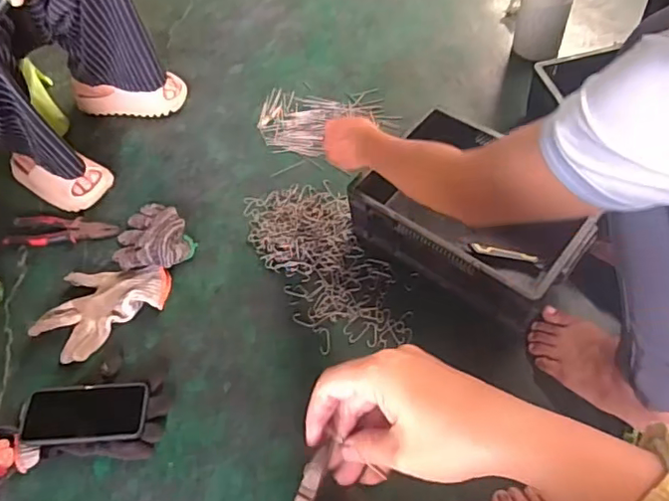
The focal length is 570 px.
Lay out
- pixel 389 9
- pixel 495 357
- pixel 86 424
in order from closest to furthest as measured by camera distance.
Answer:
pixel 495 357 < pixel 86 424 < pixel 389 9

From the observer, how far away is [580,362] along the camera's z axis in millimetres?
788

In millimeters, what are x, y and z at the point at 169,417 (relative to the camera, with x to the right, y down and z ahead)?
(-240, 244, 829)

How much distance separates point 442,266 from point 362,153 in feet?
0.761

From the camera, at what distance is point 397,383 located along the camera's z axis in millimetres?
307

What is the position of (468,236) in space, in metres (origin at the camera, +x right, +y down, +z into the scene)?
(0.222, -0.024, 0.942)

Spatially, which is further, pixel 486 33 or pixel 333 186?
pixel 486 33

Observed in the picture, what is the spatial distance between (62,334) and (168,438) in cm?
27.0

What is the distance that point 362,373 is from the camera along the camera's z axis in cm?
32.2

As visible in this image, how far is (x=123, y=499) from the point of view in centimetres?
77.0

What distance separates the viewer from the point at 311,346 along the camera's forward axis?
87.1 cm

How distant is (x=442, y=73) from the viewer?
4.042 ft

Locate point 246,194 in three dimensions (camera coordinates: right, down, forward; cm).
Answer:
(-16.5, -10.5, 106.4)

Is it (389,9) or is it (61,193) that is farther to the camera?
(389,9)

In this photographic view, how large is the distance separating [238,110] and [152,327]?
510 mm

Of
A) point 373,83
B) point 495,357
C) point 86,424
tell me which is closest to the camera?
point 495,357

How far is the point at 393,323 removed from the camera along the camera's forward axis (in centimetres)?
89.2

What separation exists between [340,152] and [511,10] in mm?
669

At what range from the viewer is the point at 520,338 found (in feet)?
2.797

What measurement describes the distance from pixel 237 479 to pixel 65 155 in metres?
0.588

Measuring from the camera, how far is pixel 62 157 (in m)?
0.938

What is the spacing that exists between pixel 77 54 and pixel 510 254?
85.0 centimetres
